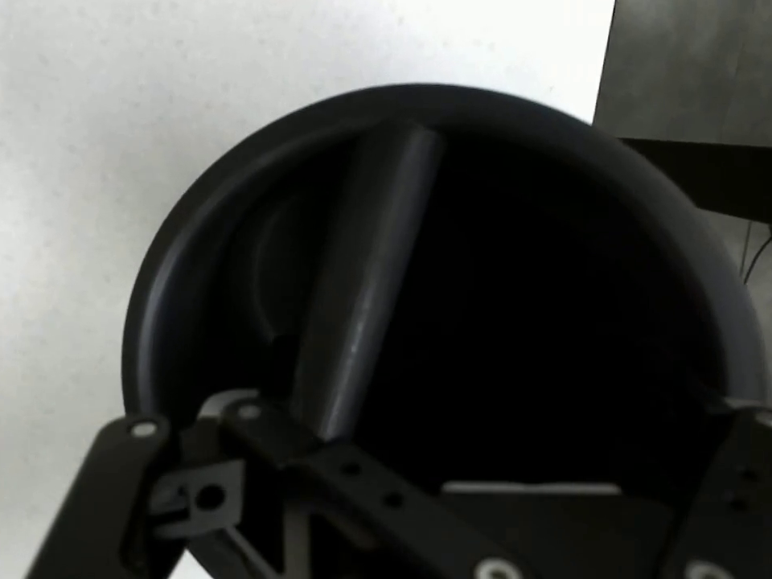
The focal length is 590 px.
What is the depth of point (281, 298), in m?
0.297
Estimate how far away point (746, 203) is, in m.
0.649
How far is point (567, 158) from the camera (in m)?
0.145
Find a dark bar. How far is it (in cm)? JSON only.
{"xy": [368, 281], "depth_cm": 16.0}
